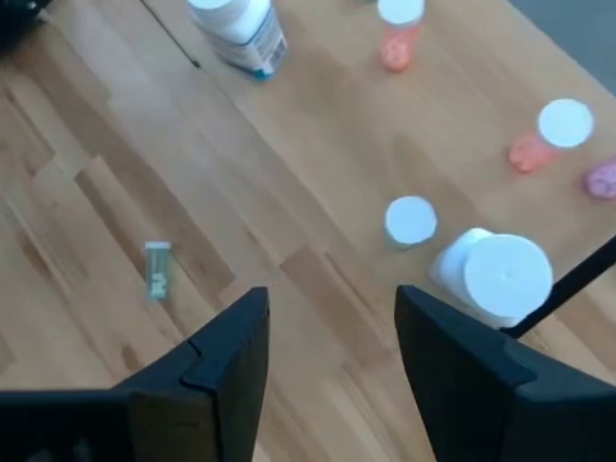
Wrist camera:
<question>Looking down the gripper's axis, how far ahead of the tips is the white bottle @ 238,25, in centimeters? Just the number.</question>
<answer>18.9</answer>
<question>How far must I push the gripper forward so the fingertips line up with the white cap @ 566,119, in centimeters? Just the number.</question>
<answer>13.0</answer>
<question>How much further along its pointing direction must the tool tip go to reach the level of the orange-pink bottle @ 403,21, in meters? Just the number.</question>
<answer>0.174</answer>
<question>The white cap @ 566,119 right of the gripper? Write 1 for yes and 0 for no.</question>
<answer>1</answer>
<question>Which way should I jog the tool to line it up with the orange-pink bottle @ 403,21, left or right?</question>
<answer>right</answer>
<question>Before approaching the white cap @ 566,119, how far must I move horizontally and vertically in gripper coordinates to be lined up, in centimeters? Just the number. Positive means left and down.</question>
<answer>-13.1, -3.4</answer>
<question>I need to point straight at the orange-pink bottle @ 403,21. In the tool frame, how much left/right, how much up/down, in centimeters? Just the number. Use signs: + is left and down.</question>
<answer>-5.0, -8.6</answer>
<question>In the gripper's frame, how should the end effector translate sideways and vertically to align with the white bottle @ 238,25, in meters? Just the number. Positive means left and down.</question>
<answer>0.049, -0.085</answer>
